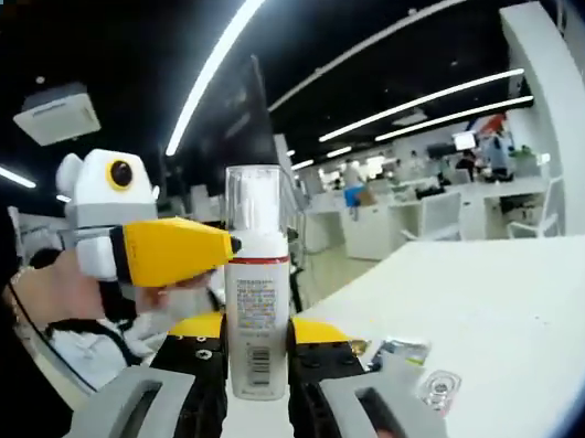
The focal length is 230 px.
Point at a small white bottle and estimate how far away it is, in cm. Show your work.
Location: (257, 276)
Opposite edges: (225, 282), (288, 282)
Apparent span = 288 - 225 = 63 px
Actual span: about 2.7 cm
Depth = focal length * actual span / apparent span = 230 * 2.7 / 63 = 9.9 cm
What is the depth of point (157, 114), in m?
3.02
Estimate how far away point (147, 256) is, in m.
0.08
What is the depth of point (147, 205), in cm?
17.8
